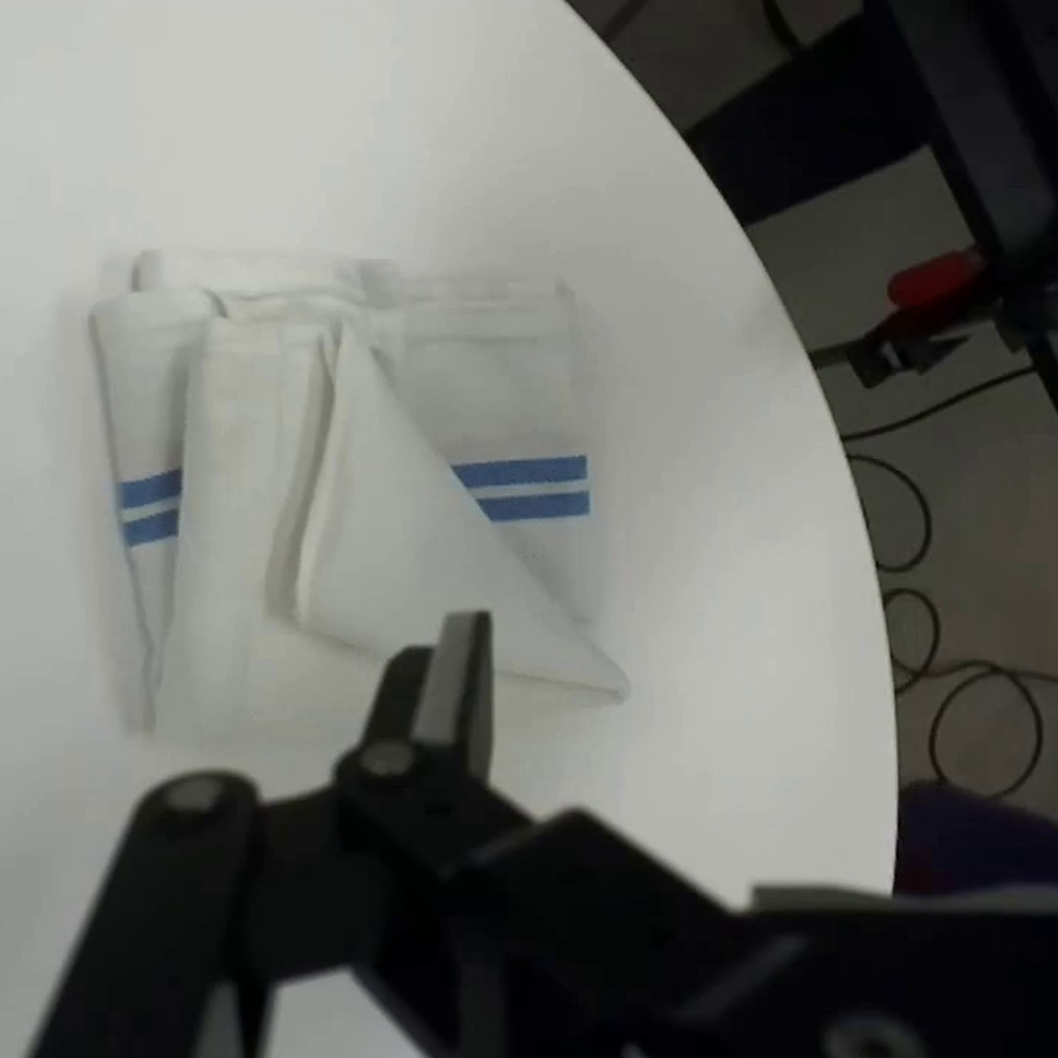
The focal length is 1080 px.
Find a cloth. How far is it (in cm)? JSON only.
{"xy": [353, 468], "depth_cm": 42.7}
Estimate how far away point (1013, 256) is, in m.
0.45
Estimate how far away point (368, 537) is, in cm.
42.8
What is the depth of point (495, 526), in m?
0.44
